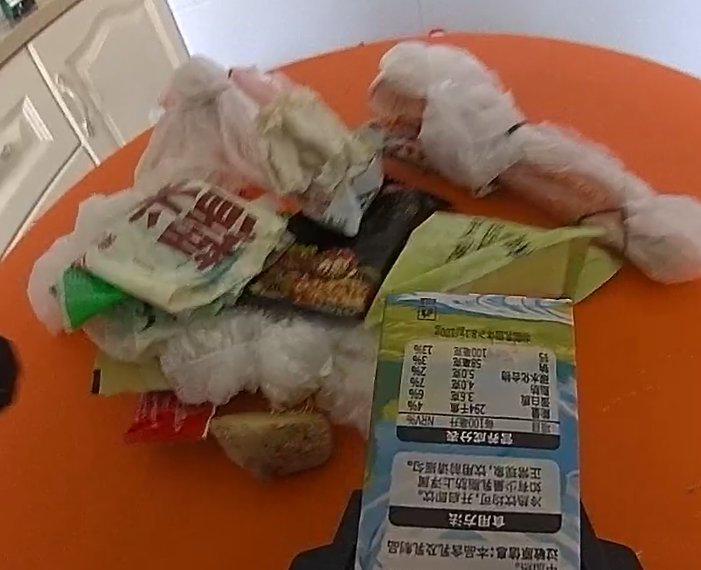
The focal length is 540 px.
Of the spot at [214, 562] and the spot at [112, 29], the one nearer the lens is the spot at [214, 562].
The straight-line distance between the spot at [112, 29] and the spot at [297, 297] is 103.7 cm.
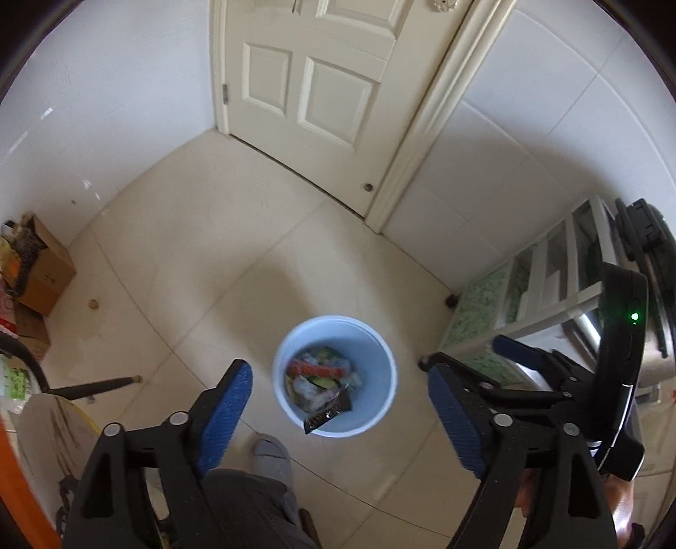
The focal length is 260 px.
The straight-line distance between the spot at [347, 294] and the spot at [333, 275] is 8.3 cm.
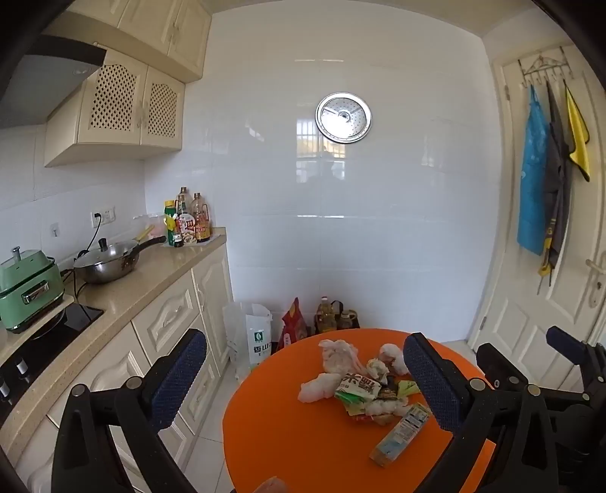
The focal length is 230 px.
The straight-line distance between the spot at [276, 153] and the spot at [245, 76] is 56.0 cm.
